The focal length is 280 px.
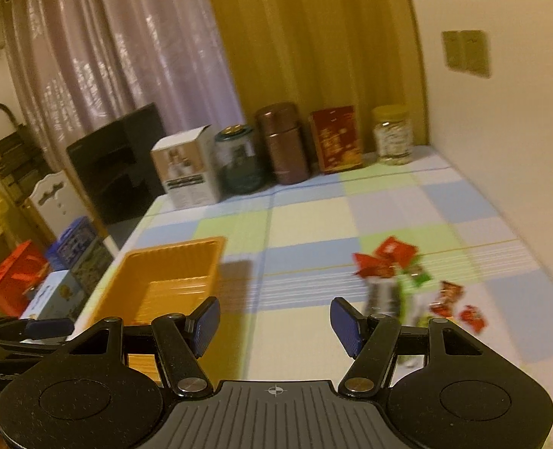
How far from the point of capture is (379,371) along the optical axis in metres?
0.061

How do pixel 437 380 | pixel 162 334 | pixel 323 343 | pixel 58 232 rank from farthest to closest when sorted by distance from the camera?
pixel 58 232
pixel 323 343
pixel 162 334
pixel 437 380

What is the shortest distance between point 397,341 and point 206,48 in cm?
165.1

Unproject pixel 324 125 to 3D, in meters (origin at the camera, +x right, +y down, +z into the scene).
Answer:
(0.115, -0.236, 0.644)

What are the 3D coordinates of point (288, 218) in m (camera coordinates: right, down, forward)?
(0.026, -0.013, 0.602)

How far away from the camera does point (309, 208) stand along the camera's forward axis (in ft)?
2.007

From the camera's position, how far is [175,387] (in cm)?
5.4

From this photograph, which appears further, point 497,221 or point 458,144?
point 458,144

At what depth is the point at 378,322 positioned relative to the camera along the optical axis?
0.090 meters

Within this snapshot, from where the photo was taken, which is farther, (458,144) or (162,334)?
(458,144)

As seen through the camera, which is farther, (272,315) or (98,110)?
(98,110)

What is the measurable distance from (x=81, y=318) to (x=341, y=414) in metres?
0.617

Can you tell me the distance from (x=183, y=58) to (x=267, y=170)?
1144mm

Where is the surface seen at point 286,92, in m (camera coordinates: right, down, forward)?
(0.025, -0.348, 0.692)

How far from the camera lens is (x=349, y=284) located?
1.343ft

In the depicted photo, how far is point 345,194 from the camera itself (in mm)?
624

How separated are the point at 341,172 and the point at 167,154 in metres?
0.447

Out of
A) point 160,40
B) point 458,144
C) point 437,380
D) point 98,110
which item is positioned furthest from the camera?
point 98,110

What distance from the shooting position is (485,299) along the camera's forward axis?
1.007 feet

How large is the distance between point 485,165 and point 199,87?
150.4 centimetres

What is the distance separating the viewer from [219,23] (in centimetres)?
58.8

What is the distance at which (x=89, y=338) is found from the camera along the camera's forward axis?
6.9cm

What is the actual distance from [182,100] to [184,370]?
1710 mm
